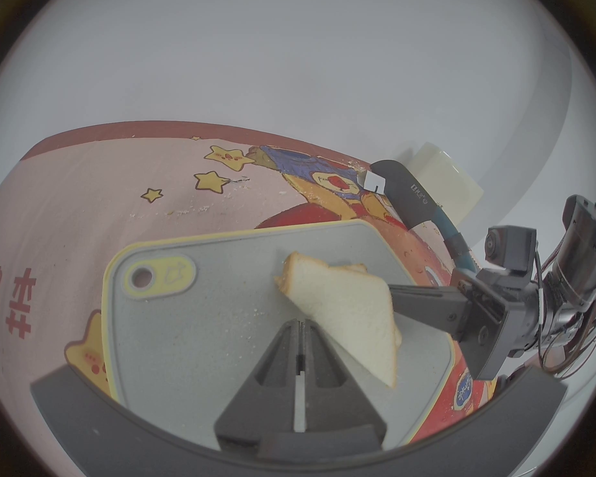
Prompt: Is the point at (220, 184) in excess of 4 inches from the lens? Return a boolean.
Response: true

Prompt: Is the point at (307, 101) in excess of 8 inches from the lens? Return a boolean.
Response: true

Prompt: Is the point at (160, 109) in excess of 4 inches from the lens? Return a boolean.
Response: true

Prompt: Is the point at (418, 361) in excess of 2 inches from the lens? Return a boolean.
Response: true

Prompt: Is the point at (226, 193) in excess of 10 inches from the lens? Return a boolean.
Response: false

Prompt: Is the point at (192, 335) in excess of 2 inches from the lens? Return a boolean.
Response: true

